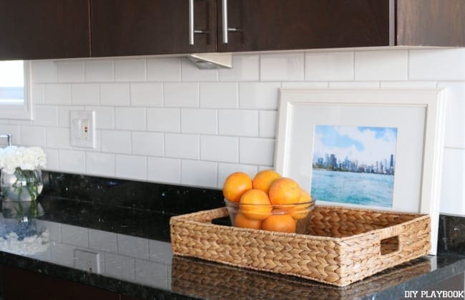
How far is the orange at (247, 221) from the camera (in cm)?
179.9
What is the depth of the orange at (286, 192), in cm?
178.3
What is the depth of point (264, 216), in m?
1.78
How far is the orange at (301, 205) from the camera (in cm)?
180.9
